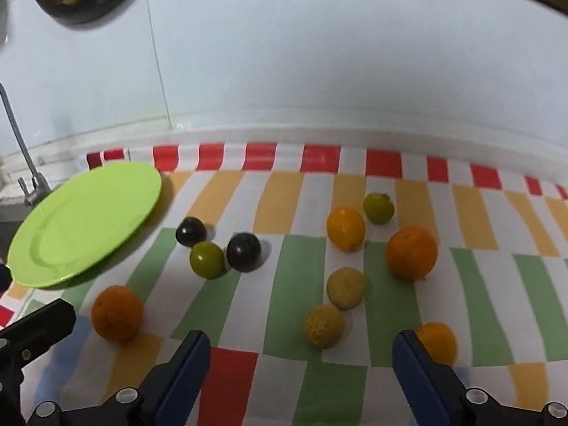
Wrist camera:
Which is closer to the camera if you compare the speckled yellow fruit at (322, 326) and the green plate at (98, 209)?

speckled yellow fruit

